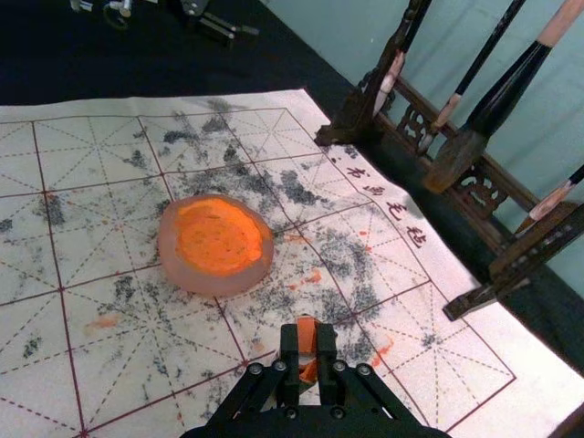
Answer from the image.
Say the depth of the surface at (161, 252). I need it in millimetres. 277 mm or so.
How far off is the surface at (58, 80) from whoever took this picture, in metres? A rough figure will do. Estimated at 0.41 m.
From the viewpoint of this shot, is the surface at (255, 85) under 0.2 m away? no
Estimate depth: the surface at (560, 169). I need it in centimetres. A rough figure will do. 37 cm from the camera.
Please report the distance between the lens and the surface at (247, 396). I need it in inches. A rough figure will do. It's roughly 5 in from the lens.
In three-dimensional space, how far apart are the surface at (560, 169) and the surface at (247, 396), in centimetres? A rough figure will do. roughly 41 cm
